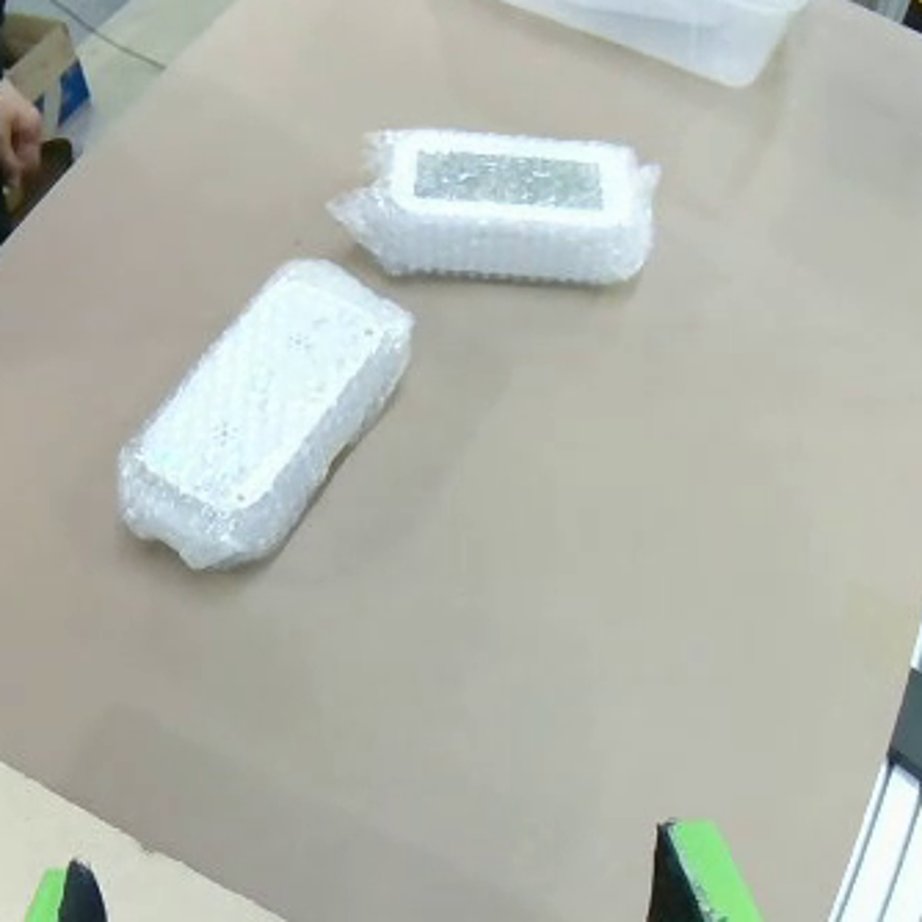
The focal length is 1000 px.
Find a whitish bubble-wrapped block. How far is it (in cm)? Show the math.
Pixel: (219, 476)
Edge pixels: (198, 366), (328, 467)
Span in pixels = √((328 - 198)² + (467 - 366)²) = 165 px
Real span ≈ 8.4 cm
Distance from the camera = focal length × real span / span in pixels = 1000 × 8.4 / 165 = 50.9 cm
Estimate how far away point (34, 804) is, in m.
0.351
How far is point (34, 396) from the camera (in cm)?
55.3
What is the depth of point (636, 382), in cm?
53.9
